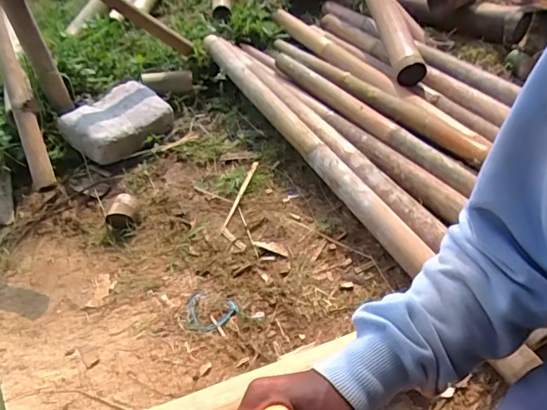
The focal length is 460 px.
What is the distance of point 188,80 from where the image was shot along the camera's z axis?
1322 millimetres

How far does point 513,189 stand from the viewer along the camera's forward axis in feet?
1.20

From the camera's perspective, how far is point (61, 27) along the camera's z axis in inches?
59.96

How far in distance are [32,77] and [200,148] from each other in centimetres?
47.9

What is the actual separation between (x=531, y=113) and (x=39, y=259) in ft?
3.02

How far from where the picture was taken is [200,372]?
0.74 meters

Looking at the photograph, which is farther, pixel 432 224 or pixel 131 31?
pixel 131 31

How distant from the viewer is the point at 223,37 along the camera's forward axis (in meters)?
1.45

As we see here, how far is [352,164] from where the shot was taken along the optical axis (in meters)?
1.00

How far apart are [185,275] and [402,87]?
72.4cm

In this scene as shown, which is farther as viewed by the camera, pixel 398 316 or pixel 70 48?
pixel 70 48

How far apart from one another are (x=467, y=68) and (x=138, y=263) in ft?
3.22

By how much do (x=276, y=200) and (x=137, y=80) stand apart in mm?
555

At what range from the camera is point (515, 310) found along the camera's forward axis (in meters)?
0.37

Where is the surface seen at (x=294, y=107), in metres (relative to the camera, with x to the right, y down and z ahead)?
(0.049, -0.235, 1.136)

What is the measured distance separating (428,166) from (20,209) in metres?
0.92

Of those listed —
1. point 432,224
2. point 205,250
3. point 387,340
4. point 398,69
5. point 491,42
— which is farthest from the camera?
point 491,42

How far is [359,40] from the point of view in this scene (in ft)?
4.87

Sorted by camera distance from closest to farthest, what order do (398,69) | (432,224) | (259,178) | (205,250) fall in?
(432,224) → (205,250) → (259,178) → (398,69)

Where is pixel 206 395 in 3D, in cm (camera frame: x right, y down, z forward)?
(-8.7, 24.6, 58.6)

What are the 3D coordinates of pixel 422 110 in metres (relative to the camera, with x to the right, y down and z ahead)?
(0.352, -0.222, 1.126)

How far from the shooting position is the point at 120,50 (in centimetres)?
139.3

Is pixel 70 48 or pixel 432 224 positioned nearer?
pixel 432 224
